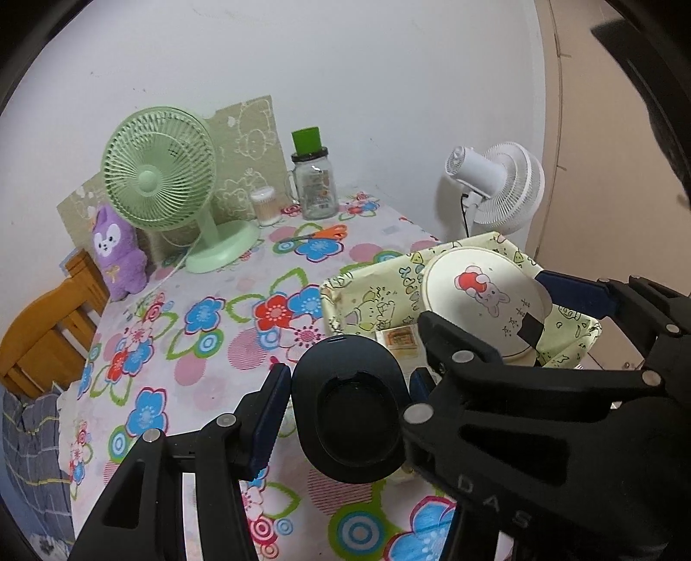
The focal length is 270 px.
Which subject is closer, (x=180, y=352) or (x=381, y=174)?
(x=180, y=352)

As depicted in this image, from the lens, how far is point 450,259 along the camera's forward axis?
0.458 ft

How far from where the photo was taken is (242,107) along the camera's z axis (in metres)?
0.423

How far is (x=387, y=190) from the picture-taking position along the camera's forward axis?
0.694m

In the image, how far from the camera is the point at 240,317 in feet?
1.136

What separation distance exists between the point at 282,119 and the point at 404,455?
628mm

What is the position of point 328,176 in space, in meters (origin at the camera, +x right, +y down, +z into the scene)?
(-0.040, -0.243, 0.473)

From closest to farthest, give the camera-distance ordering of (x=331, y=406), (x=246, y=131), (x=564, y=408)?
(x=564, y=408), (x=331, y=406), (x=246, y=131)

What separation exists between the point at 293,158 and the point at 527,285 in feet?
1.501

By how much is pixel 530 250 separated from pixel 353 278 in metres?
1.260

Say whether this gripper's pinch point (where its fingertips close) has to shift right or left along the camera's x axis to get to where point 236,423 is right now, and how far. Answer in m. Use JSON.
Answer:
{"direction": "left", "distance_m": 0.036}

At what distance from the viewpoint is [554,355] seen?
0.625 ft

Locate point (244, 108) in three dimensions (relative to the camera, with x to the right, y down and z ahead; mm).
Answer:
(-223, -416, 427)

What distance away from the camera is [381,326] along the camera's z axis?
0.848 ft

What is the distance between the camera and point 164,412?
245 mm

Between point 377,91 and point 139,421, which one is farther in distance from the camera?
point 377,91

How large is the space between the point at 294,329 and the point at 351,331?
0.314 ft

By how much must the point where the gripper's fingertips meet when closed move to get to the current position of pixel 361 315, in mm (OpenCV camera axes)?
(12, -23, 112)

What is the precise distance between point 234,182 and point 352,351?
563 mm

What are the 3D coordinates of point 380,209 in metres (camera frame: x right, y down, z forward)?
(0.065, -0.189, 0.519)

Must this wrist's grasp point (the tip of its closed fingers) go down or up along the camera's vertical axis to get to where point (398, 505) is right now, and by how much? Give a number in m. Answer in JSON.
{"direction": "down", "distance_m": 0.128}

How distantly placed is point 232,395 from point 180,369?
0.327 ft

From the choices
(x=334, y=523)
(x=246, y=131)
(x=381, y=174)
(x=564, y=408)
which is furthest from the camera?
(x=381, y=174)

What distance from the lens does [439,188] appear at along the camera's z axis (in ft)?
2.464

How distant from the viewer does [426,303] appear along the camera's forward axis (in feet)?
0.412

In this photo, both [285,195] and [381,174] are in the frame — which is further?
[381,174]

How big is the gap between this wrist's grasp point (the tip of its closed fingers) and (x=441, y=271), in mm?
72
